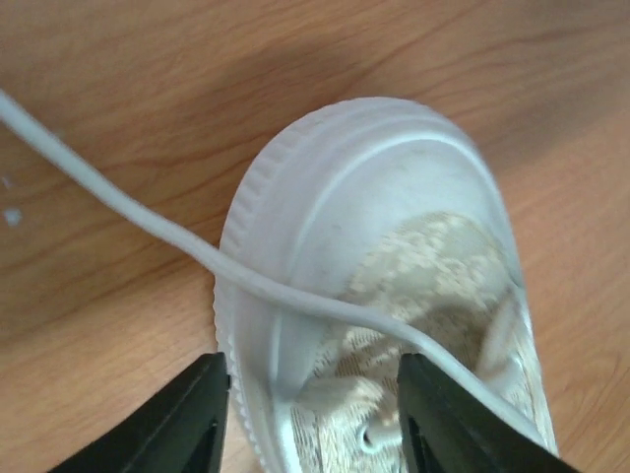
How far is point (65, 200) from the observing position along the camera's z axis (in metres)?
0.112

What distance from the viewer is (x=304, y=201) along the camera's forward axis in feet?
0.293

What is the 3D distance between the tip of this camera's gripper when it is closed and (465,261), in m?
0.051

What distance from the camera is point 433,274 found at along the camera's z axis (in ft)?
0.339

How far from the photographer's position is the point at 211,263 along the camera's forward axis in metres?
0.126

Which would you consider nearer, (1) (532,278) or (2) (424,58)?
(2) (424,58)

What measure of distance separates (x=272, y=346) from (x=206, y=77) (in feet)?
0.281

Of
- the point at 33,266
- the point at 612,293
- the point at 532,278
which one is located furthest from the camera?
the point at 612,293

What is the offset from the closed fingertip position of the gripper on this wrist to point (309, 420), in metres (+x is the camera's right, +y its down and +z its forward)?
(-0.001, 0.011, 0.001)

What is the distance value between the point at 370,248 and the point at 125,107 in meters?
0.085

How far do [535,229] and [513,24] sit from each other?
0.089m

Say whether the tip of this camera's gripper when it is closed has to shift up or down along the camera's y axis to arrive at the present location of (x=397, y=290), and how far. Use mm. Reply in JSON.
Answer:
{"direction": "up", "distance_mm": 21}

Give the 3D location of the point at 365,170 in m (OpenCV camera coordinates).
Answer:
(0.013, -0.016, 0.090)

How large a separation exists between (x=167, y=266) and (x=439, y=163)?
88 millimetres

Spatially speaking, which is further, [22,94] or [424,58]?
[424,58]

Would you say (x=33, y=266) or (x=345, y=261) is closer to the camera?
(x=345, y=261)

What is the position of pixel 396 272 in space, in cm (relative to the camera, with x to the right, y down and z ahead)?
(2.2, 0.9, 9.9)

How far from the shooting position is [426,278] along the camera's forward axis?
103 mm

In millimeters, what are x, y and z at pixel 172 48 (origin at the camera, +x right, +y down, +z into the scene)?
(-43, -58, 117)

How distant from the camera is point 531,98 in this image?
0.549 ft

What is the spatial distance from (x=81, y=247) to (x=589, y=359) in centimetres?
24.0

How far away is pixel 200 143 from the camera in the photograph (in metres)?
0.123

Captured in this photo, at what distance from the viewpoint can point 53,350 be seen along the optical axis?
0.380 ft

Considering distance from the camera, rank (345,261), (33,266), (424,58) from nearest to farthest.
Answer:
1. (345,261)
2. (33,266)
3. (424,58)

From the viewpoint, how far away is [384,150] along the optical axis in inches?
3.60

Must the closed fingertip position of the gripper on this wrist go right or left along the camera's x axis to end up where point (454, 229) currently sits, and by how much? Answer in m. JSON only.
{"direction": "right", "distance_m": 0.037}

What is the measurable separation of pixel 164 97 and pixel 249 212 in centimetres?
4.9
